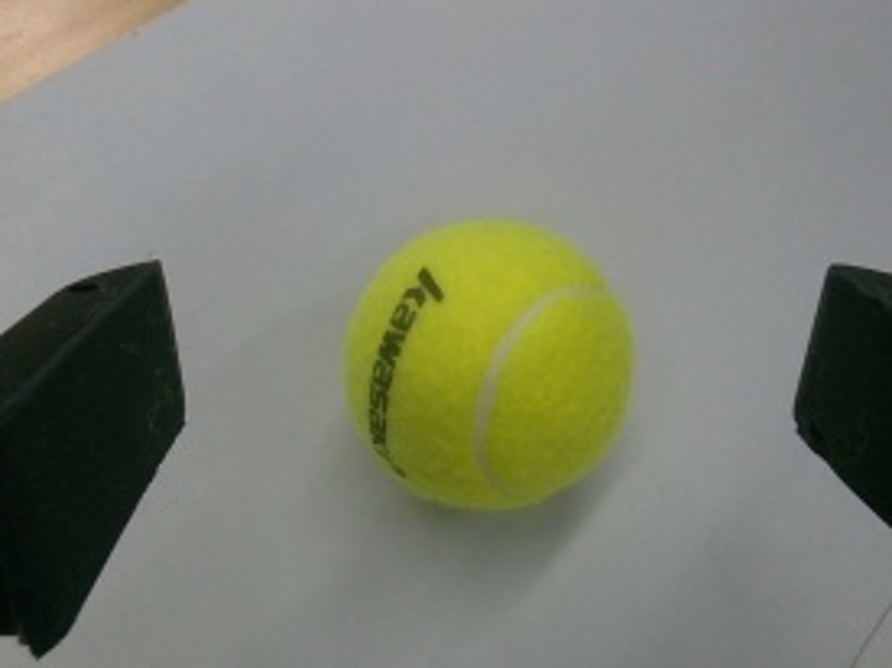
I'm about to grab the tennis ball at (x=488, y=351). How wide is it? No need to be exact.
6 centimetres.
